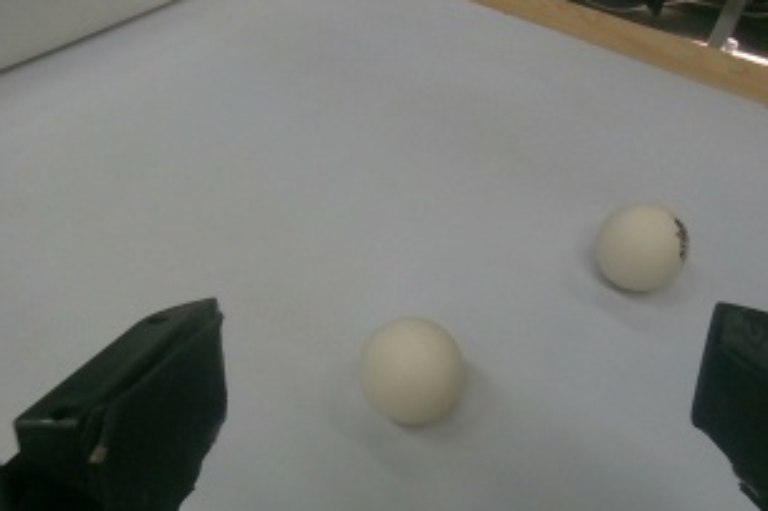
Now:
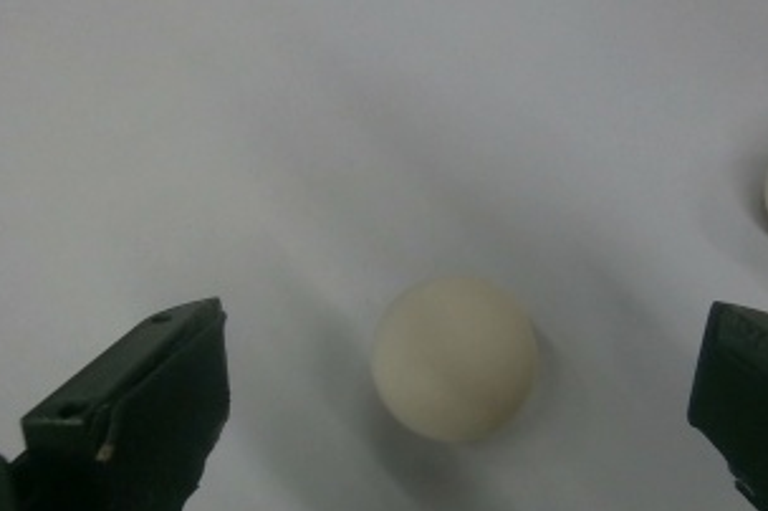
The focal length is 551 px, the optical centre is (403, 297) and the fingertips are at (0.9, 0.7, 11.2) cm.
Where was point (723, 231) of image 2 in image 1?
[580, 289]
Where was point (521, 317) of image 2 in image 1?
[455, 343]
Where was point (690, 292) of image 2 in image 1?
[567, 327]
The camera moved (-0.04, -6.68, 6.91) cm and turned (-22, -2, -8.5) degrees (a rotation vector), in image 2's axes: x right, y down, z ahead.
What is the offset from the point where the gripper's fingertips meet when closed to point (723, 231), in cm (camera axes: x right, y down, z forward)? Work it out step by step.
Same point in image 1: (580, 289)
Lens distortion: small
Corrected for the turn = (580, 289) rotated by (22, 2, 8.5) degrees = (632, 96)
Disparity in y = 96 - 231 = -135 px
Pixels from centre = 96 - 297 = -201 px
Depth = (focal length * move down - pixels from centre * move ahead) / disparity = (551 * (-6.68) - (-201) * 6.91) / (-135) = (-3680.68 - (-1388.91)) / (-135) = -2291.77 / (-135) = 17.0 cm
Right of the camera = (x - centre x) * depth / focal length = (723 - 403) * 17.0 / 551 = 9.9 cm
Down from the camera = (y - centre y) * depth / focal length = (231 - 297) * 17.0 / 551 = -2.0 cm
Offset = (right, down, depth) - fingertips = (9.9, -2.0, 17.0) - (0.9, 0.7, 11.2) = (9.0, -2.7, 5.8) cm
Would closing now pinch that exact spot? no
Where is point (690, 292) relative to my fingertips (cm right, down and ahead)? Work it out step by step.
Same point in image 1: (567, 327)
Lens distortion: small
Corrected for the turn = (567, 327) rotated by (22, 2, 8.5) degrees = (606, 136)
Disparity in y = 136 - 292 = -156 px
Pixels from centre = 136 - 297 = -161 px
Depth = (focal length * move down - pixels from centre * move ahead) / disparity = (551 * (-6.68) - (-161) * 6.91) / (-156) = (-3680.68 - (-1112.51)) / (-156) = -2568.17 / (-156) = 16.5 cm
Right of the camera = (x - centre x) * depth / focal length = (690 - 403) * 16.5 / 551 = 8.6 cm
Down from the camera = (y - centre y) * depth / focal length = (292 - 297) * 16.5 / 551 = -0.1 cm
Offset = (right, down, depth) - fingertips = (8.6, -0.1, 16.5) - (0.9, 0.7, 11.2) = (7.7, -0.8, 5.3) cm
Would closing now pinch that exact spot? no
